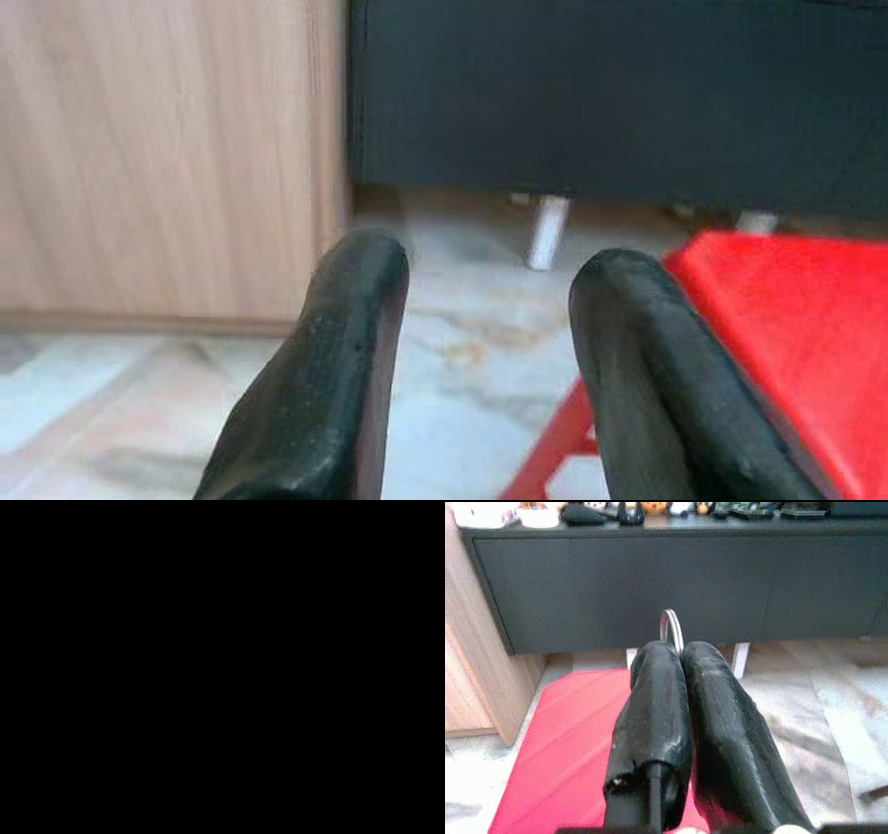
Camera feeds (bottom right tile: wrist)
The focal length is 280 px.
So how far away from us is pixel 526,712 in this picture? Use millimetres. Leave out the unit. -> 942
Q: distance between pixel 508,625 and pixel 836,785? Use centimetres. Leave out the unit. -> 101
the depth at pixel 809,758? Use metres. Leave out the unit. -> 0.80
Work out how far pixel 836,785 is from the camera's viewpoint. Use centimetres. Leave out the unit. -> 73
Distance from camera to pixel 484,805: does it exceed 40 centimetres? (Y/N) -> Y
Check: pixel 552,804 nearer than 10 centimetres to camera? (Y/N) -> N
